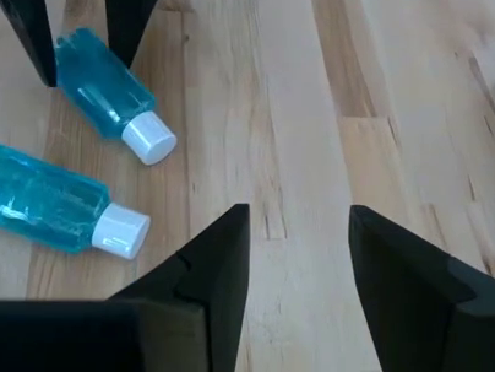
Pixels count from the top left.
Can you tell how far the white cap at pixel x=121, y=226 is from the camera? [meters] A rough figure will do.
0.19 m
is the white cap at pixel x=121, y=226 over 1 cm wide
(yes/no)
yes
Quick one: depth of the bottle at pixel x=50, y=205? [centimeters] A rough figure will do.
19 cm
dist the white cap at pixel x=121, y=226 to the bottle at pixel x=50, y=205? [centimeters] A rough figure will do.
3 cm
